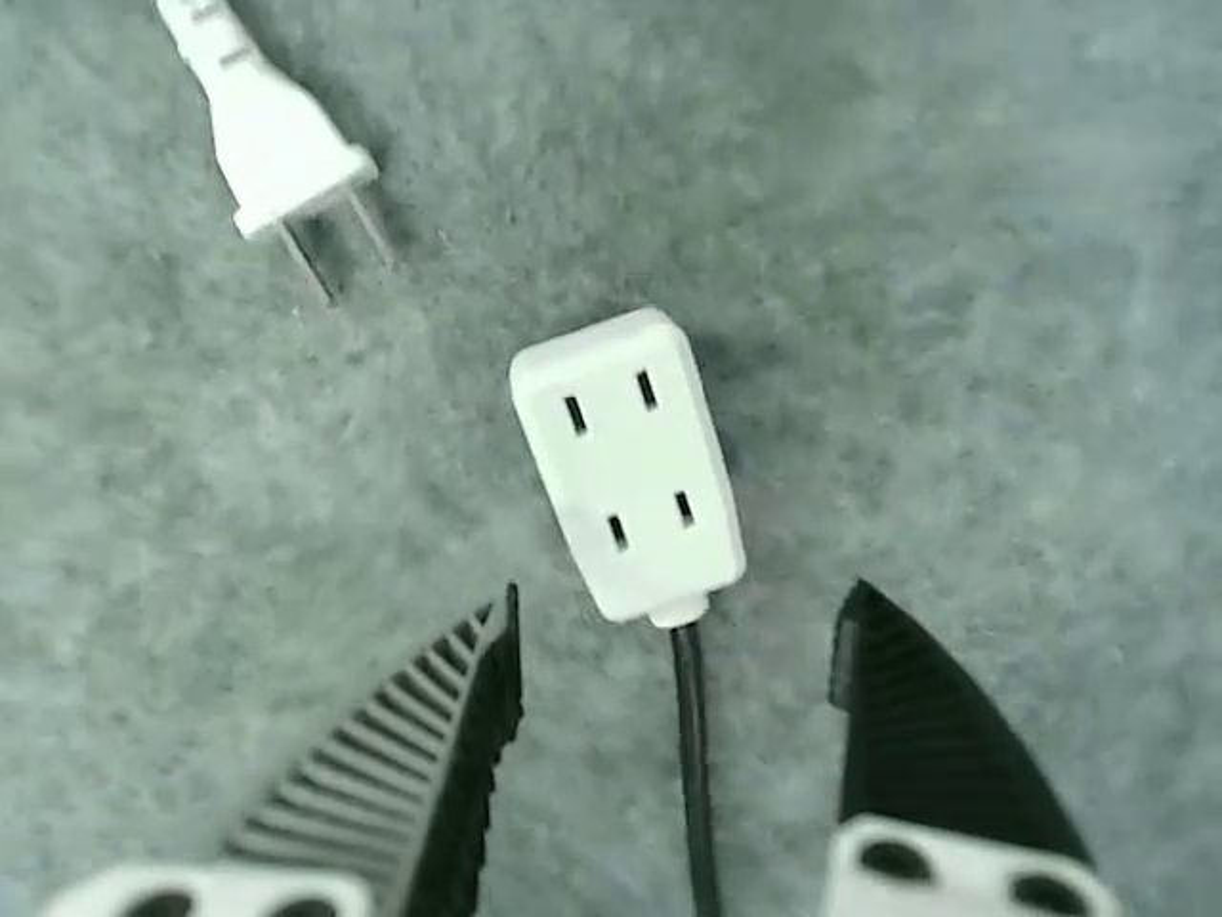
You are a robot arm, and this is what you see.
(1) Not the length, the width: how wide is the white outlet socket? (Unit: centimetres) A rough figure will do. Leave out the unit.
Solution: 3
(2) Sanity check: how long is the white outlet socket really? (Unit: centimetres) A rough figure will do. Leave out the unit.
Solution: 5
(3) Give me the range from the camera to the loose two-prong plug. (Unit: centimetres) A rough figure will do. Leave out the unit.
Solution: 14
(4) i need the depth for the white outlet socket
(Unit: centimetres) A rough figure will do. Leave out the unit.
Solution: 14
